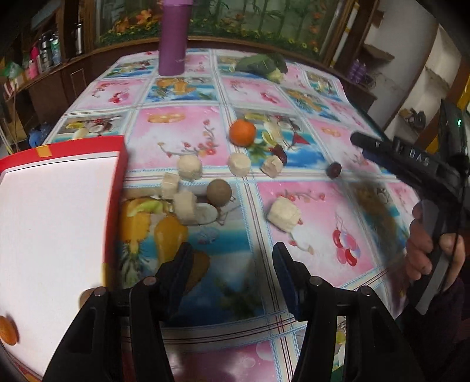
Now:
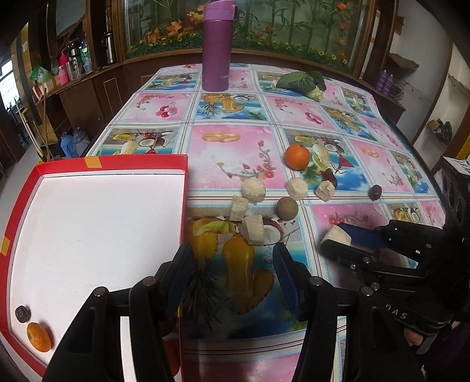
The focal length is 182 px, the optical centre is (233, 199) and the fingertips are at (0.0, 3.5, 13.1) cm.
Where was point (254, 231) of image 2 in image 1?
[185, 209]
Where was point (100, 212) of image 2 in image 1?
[48, 198]
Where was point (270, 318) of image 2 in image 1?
[206, 305]
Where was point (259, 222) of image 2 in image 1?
[189, 199]
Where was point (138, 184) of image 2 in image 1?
[81, 169]
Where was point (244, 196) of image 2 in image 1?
[179, 173]
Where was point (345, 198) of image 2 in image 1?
[297, 175]
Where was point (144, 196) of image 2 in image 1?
[85, 180]
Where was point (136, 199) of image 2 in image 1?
[77, 184]
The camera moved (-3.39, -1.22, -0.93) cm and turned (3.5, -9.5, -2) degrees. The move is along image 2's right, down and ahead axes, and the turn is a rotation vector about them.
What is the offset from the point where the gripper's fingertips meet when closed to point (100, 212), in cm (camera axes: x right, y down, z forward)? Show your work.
Same point in image 1: (48, 198)
Lens distortion: too large to triangulate
Depth ≈ 15.6 cm
Right of the camera ≈ -14.2 cm
Down from the camera ≈ 1.4 cm
Offset = (right, down, depth) − fingertips = (-14.2, 1.4, 15.6) − (0.0, 3.5, 13.1) = (-14.2, -2.1, 2.5) cm
Between the fingers? no
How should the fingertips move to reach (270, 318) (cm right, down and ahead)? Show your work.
Same point in image 1: (206, 305)
Lens distortion: too large to triangulate
Depth ≈ 12.4 cm
Right of the camera ≈ 3.1 cm
Down from the camera ≈ 9.8 cm
Offset = (right, down, depth) − fingertips = (3.1, 9.8, 12.4) − (0.0, 3.5, 13.1) = (3.1, 6.3, -0.7) cm
Between the fingers? no
